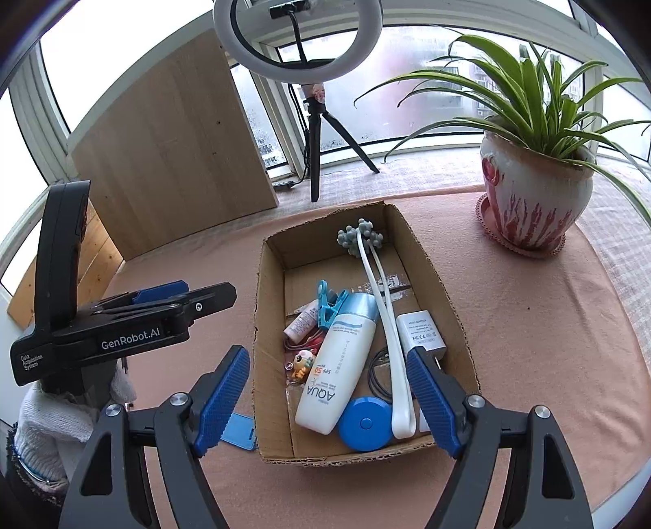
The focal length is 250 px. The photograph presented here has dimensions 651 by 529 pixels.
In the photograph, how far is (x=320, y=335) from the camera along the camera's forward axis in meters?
0.252

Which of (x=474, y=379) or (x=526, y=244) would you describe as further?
(x=526, y=244)

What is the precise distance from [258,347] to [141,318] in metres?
0.124

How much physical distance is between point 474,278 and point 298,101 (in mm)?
478

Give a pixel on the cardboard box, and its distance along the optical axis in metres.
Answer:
(435, 281), 0.207 metres

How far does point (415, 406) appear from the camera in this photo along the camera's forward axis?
0.626ft

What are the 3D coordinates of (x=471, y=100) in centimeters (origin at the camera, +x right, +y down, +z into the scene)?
(33.7, -42.3, 39.3)

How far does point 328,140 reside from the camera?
20.48 inches

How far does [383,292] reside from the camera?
0.906ft

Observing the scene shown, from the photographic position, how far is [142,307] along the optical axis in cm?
11.8

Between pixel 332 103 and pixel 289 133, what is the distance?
121 mm

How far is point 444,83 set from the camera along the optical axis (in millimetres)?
378

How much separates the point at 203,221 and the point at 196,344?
308 mm

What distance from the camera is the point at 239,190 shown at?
457 millimetres

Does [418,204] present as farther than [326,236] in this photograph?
Yes

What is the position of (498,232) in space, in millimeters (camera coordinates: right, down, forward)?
(240, -69, 286)

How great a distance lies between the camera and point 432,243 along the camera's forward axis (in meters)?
0.309
